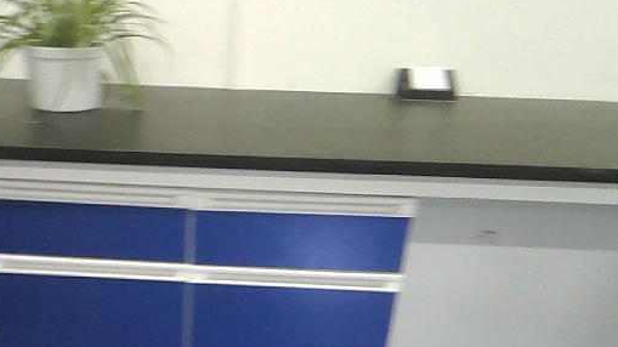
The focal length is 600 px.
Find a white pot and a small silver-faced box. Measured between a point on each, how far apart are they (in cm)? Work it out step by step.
White pot: at (67, 55), depth ≈ 126.2 cm
Small silver-faced box: at (425, 81), depth ≈ 158.0 cm
Difference across the image ≈ 85.9 cm
Depth difference = 158.0 - 126.2 = 31.8 cm
Total distance = √(difference across the image² + depth difference²) = √(85.9² + 31.8²) = 91.6 cm
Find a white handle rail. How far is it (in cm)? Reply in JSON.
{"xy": [190, 273], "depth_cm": 111.8}
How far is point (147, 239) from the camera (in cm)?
109.3
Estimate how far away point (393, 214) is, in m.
1.057
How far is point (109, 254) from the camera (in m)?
1.107
